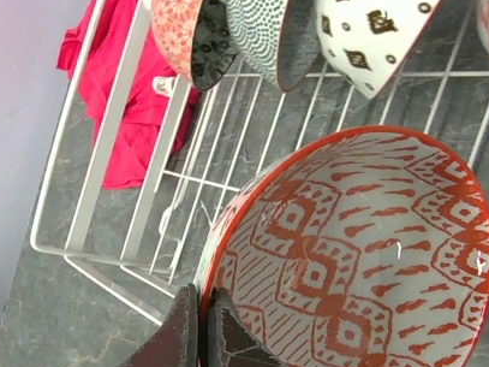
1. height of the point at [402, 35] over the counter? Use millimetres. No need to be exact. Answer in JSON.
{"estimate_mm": 108}
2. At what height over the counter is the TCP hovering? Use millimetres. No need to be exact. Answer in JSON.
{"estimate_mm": 174}
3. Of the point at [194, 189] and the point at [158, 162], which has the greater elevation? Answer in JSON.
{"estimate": "point at [158, 162]"}
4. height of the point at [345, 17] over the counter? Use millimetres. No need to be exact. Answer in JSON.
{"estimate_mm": 115}
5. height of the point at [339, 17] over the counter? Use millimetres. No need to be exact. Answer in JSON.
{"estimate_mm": 115}
